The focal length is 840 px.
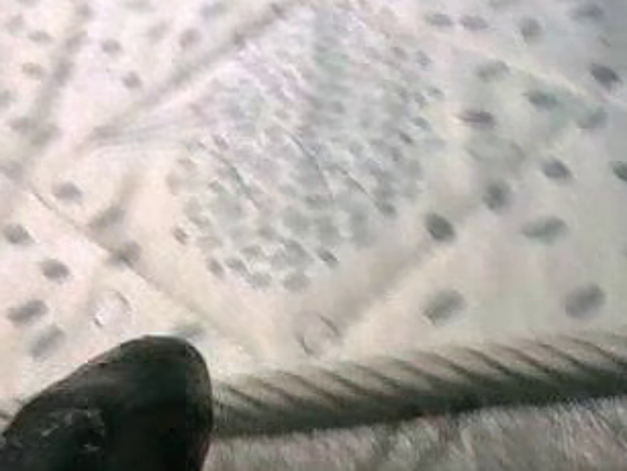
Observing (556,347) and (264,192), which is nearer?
(556,347)

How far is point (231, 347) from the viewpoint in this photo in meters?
0.165

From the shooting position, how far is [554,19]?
214 millimetres

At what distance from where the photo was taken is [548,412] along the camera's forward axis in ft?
0.462

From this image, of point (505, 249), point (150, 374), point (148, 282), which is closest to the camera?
point (150, 374)

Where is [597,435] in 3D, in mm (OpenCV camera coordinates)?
(50, 35, 138)

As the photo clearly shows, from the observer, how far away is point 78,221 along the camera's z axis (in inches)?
8.07

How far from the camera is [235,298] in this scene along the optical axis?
6.86 inches

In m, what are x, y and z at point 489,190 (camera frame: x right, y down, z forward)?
(0.038, -0.009, 0.177)

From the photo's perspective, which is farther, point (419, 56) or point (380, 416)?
point (419, 56)

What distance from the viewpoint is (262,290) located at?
0.174 metres

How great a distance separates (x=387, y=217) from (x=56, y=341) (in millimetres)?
74

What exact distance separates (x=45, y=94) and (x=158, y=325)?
10.3cm

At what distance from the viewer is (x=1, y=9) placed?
293 mm

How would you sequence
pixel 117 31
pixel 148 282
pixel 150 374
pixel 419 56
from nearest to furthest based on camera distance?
pixel 150 374
pixel 148 282
pixel 419 56
pixel 117 31

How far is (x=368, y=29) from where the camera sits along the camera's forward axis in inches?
9.09

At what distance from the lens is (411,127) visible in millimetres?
198

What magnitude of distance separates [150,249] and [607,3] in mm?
131

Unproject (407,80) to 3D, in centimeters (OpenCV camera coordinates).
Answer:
(2.4, -3.8, 21.1)

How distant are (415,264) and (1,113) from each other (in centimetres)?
13.9

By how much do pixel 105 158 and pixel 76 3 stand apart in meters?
0.085

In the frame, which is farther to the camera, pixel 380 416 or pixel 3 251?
pixel 3 251

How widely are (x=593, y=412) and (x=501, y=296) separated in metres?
0.029
